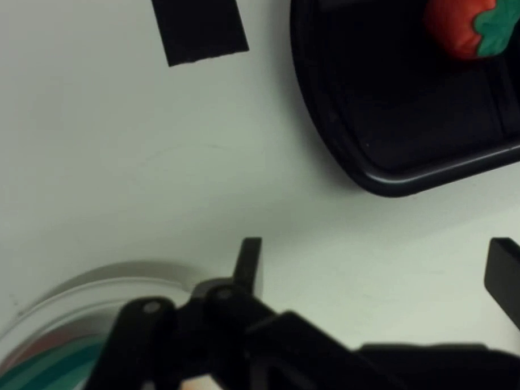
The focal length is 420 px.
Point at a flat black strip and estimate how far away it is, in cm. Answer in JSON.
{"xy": [202, 29], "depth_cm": 25.6}
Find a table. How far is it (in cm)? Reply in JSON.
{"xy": [97, 136], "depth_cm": 24.3}
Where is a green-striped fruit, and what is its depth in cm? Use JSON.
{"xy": [49, 370], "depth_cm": 20.7}
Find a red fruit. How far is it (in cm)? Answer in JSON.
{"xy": [455, 23], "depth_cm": 23.9}
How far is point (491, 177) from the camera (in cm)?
27.9
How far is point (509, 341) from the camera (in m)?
0.275
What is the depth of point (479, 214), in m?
0.277
